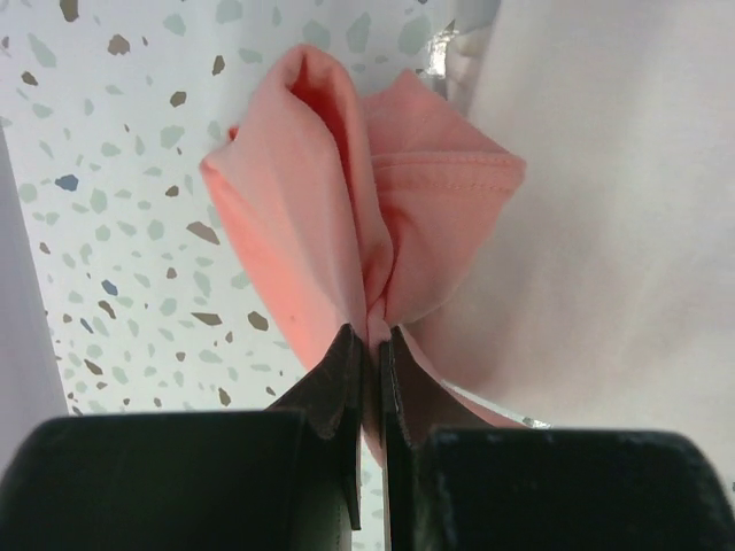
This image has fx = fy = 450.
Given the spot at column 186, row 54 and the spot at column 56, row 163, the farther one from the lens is the spot at column 56, row 163.
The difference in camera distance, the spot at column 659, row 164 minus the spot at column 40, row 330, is -0.215 m.
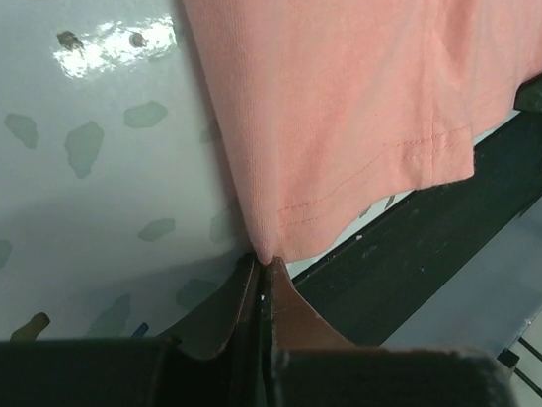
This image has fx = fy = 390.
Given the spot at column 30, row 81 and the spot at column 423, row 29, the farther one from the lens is the spot at column 423, row 29.
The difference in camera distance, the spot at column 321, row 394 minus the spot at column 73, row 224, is -0.072 m.
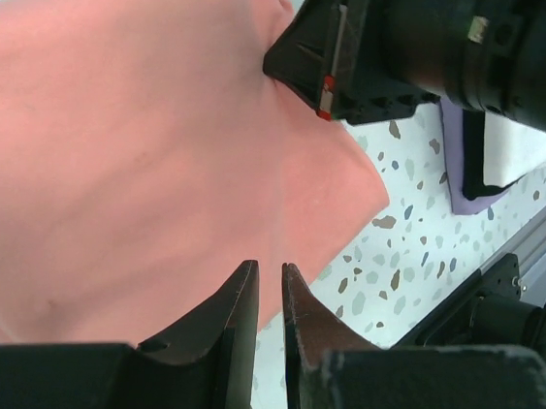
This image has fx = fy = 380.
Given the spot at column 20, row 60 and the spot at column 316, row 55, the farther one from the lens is the spot at column 316, row 55.
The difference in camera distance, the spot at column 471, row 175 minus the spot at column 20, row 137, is 0.185 m.
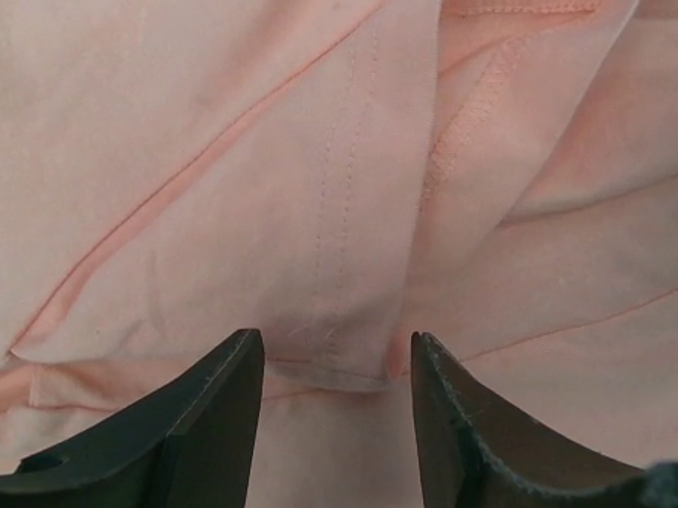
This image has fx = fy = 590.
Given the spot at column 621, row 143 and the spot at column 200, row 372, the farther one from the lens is the spot at column 621, row 143.
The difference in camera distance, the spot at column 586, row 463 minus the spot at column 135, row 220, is -0.093 m.
